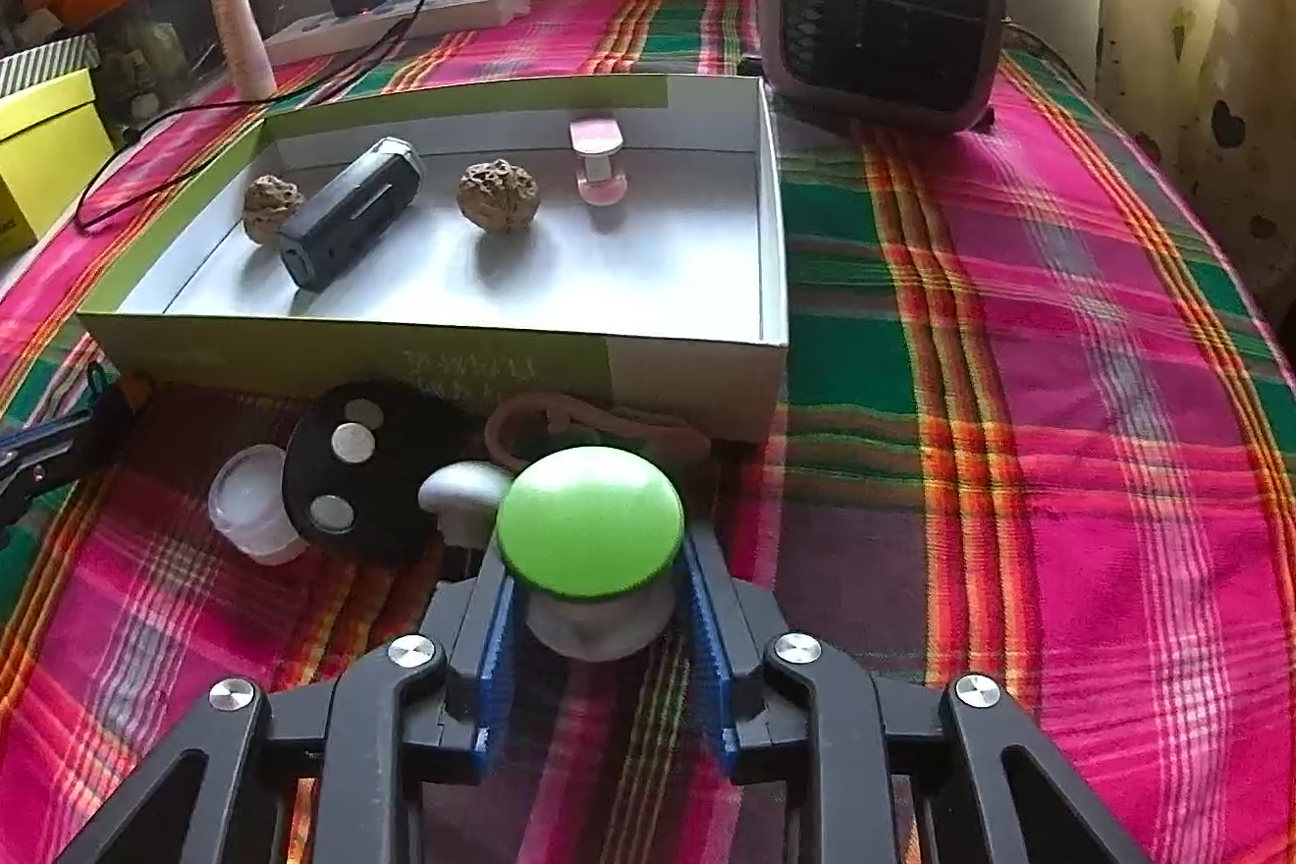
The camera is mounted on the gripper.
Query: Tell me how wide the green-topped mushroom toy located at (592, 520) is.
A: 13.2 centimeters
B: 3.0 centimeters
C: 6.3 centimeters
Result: B
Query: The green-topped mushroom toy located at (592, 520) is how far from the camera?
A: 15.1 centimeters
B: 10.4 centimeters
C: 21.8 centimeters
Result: B
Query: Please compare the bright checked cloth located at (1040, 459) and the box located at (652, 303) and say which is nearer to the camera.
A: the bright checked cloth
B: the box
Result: A
